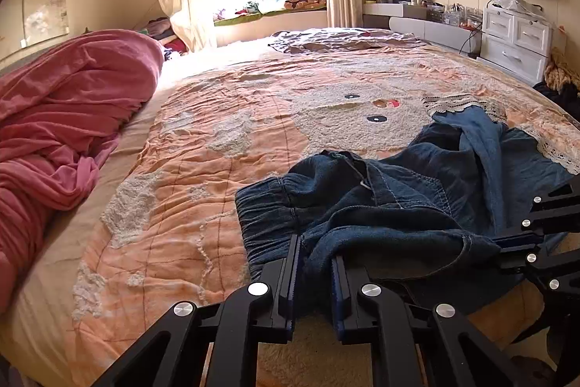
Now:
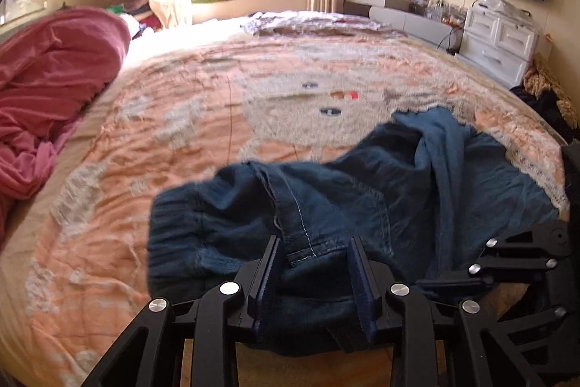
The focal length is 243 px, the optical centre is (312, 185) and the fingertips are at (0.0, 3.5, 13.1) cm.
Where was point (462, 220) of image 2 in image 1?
[508, 204]
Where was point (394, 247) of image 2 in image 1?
[458, 221]
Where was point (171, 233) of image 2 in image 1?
[267, 227]
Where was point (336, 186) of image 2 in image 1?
[399, 176]
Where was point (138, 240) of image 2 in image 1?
[206, 240]
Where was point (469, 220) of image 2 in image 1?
[515, 206]
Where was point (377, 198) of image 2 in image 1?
[434, 183]
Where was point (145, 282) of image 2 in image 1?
[218, 281]
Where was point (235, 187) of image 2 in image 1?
[314, 177]
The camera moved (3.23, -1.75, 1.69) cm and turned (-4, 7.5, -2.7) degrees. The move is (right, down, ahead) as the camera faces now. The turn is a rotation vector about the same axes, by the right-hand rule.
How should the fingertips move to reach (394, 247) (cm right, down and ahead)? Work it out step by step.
In image 1: (458, 221)
Lens distortion: too large to triangulate
Estimated depth ≈ 16.8 cm
Right of the camera ≈ 6.0 cm
Down from the camera ≈ 4.6 cm
From the fingertips = (right, down, depth) - fingertips = (6.0, 4.6, 16.8) - (0.0, 3.5, 13.1) = (6.0, 1.1, 3.7) cm
If I closed now, would that point be between the fingertips? no
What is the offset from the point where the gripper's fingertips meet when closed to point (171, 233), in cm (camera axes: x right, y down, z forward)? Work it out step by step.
In image 1: (267, 227)
Lens distortion: too large to triangulate
Estimated depth ≈ 14.1 cm
Right of the camera ≈ -9.5 cm
Down from the camera ≈ 3.2 cm
From the fingertips = (right, down, depth) - fingertips = (-9.5, 3.2, 14.1) - (0.0, 3.5, 13.1) = (-9.5, -0.3, 1.0) cm
If I closed now, would that point be between the fingertips? no
